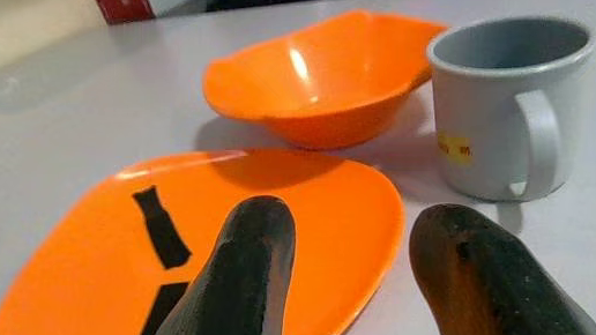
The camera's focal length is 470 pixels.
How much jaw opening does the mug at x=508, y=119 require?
70mm.
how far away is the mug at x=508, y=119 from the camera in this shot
223mm.
